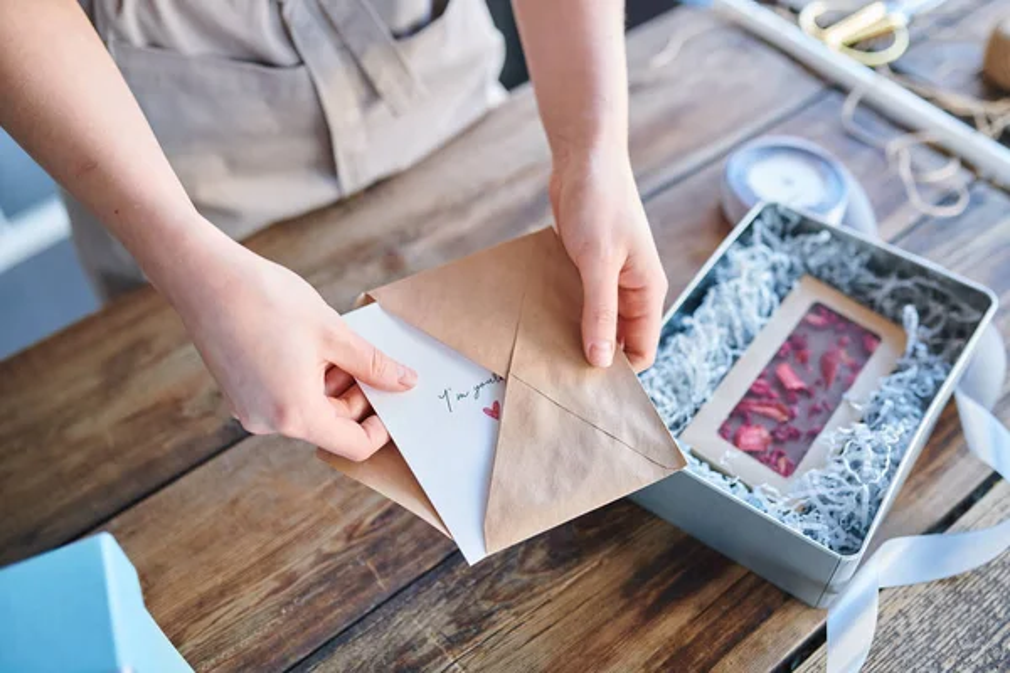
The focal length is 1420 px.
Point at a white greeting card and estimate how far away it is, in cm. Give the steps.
Location: (438, 421)
Endpoints: (374, 303), (485, 552)
Size in pixels = sqrt((485 - 374)^2 + (552 - 303)^2) = 273 px
Physical size: about 14.2 cm
Distance = focal length * physical size / size in pixels = 1420 * 14.2 / 273 = 73.9 cm
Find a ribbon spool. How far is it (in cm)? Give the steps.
Location: (795, 182)
Endpoints: (726, 165), (869, 202)
Size in pixels = sqrt((869 - 726)^2 + (202 - 165)^2) = 148 px
Physical size: about 9.6 cm
Distance = focal length * physical size / size in pixels = 1420 * 9.6 / 148 = 92.1 cm
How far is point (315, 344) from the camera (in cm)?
70.4
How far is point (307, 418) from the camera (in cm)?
69.3
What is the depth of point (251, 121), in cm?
89.9
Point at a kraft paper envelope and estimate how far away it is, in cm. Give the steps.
Location: (544, 391)
Endpoints: (460, 259), (588, 508)
Size in pixels = sqrt((588 - 460)^2 + (508 - 259)^2) = 280 px
Physical size: about 14.6 cm
Distance = focal length * physical size / size in pixels = 1420 * 14.6 / 280 = 74.0 cm
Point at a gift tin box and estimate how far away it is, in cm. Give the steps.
Location: (760, 527)
Endpoints: (743, 564), (894, 248)
Size in pixels = sqrt((894 - 743)^2 + (564 - 248)^2) = 350 px
Physical size: about 18.4 cm
Distance = focal length * physical size / size in pixels = 1420 * 18.4 / 350 = 74.7 cm
